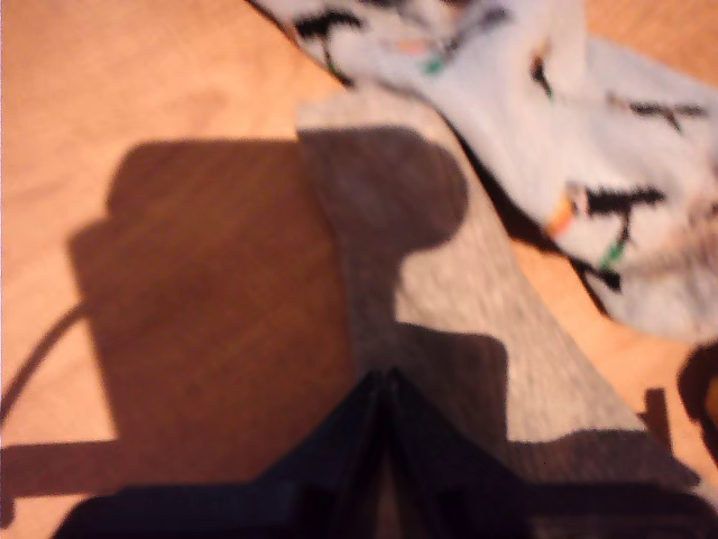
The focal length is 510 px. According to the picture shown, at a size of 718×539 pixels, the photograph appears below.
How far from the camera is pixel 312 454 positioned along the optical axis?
8.9 centimetres

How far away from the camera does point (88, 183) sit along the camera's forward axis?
13.9 centimetres

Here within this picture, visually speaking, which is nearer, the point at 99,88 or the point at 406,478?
the point at 406,478

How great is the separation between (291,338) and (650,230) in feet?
0.327

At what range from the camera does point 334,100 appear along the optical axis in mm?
142

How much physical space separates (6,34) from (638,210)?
0.181 metres

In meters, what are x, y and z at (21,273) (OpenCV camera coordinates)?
(-0.090, -0.001, 0.133)

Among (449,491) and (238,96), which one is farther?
(238,96)

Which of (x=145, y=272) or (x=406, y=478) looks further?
(x=145, y=272)

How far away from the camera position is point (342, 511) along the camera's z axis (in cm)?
7.9

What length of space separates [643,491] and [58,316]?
135 mm

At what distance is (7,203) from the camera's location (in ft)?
0.445

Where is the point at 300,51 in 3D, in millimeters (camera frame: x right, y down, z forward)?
(-20, -66, 150)

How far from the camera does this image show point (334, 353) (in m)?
0.137

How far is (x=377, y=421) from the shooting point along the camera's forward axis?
0.112 meters

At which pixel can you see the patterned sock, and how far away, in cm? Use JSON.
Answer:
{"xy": [527, 135], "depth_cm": 13.7}

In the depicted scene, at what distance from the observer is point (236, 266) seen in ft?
0.458

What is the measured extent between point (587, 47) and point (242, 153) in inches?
4.26
